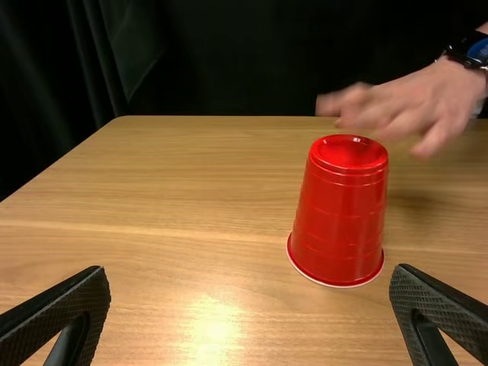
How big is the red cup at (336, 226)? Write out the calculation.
True span ~ 13.5 cm
Edges: (334, 286), (340, 134)
Apparent span = sqrt((340 - 334)**2 + (286 - 134)**2) = 152 px
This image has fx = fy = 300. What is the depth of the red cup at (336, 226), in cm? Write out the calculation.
Distance = focal length * true span / apparent span = 300 * 13.5 / 152 = 26.6 cm
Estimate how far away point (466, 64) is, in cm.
27.6
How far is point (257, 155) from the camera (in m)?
0.47
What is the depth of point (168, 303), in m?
0.26
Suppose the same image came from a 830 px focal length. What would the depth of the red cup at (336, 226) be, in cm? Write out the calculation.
Distance = focal length * true span / apparent span = 830 * 13.5 / 152 = 73.7 cm
